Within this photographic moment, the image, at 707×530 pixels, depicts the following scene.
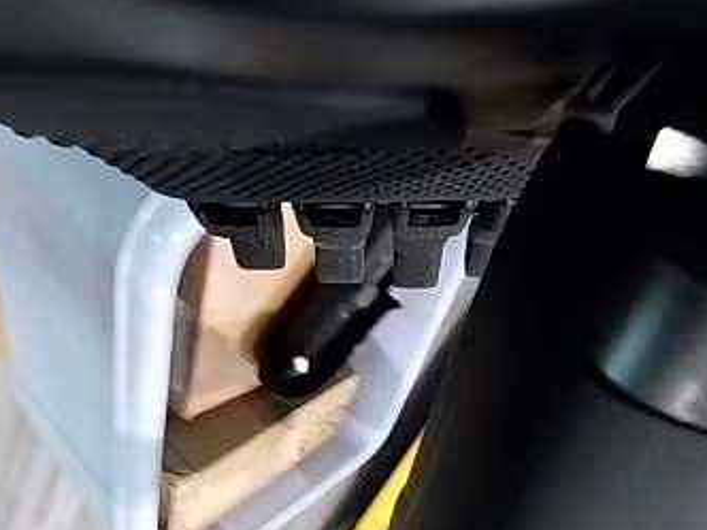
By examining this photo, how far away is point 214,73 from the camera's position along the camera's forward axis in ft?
0.180

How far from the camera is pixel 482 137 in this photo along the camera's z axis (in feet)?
0.206

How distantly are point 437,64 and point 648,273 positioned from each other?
0.023 metres

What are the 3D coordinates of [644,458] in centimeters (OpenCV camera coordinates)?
(2.4, 1.6, 5.0)

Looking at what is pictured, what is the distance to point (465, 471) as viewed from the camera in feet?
0.198

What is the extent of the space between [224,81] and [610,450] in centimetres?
4.4

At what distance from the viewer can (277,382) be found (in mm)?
648

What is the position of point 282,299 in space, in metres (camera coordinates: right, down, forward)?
(-0.068, 0.035, 0.619)

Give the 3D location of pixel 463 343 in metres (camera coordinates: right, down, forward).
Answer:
(0.011, 0.008, 0.064)

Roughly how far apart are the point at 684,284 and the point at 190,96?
43 millimetres

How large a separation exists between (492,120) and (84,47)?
0.034 metres

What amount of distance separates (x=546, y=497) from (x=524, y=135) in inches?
1.34

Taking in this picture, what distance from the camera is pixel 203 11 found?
0.163 feet

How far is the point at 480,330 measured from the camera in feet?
0.200

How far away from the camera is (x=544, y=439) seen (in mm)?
53

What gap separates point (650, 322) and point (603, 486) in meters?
0.015

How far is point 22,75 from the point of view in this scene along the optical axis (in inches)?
2.29

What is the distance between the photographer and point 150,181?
0.102 metres
